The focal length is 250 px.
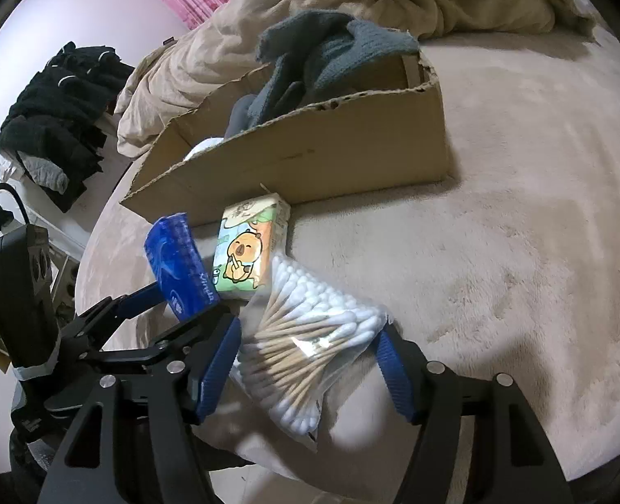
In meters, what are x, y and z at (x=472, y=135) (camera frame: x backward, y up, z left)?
(-0.133, 0.079, -0.112)

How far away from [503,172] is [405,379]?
12.8 centimetres

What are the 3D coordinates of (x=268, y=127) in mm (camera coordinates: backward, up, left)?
(-109, 59, 20)

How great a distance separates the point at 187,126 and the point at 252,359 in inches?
10.22

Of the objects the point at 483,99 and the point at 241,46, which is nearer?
the point at 483,99

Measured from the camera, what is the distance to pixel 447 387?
0.209 ft

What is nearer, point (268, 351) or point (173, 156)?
point (268, 351)

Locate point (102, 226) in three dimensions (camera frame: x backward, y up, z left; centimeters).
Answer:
(-47.7, 6.5, 52.6)

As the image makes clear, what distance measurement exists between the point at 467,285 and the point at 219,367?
0.112 meters

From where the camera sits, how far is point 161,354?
3.82 inches

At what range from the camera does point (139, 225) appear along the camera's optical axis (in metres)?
0.309

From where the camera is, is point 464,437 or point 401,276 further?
point 401,276

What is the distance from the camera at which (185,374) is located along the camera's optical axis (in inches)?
2.74

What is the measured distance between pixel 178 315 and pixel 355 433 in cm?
12.8

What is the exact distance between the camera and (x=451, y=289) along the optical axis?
10.4 centimetres

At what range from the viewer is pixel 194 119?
0.759 feet

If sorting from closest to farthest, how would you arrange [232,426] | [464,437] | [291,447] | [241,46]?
[464,437], [291,447], [232,426], [241,46]

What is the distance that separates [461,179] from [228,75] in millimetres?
407

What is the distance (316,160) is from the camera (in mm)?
129

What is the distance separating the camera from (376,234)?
5.41 inches

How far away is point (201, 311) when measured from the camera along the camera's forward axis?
0.425 ft

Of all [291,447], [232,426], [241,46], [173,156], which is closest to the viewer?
[291,447]

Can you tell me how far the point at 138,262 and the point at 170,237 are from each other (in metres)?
0.166
